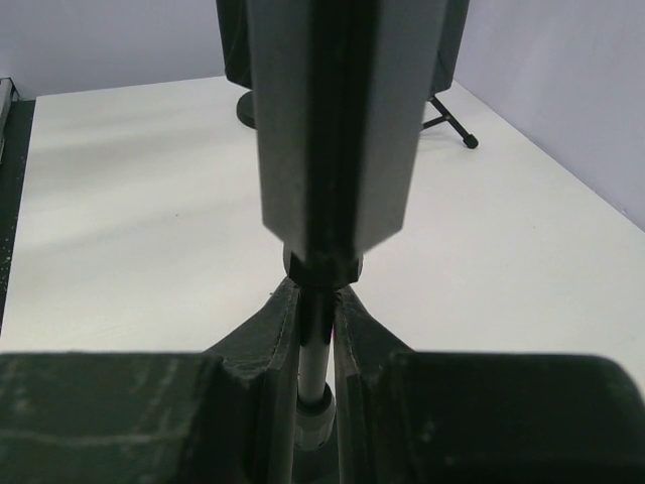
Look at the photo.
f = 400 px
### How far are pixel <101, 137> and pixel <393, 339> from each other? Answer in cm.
57.5 cm

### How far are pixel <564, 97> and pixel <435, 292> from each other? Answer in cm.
36.8 cm

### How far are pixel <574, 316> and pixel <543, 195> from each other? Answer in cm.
19.1 cm

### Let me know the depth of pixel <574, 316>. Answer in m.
0.393 m

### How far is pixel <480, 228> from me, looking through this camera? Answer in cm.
47.0 cm

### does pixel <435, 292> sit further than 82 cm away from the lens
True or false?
false

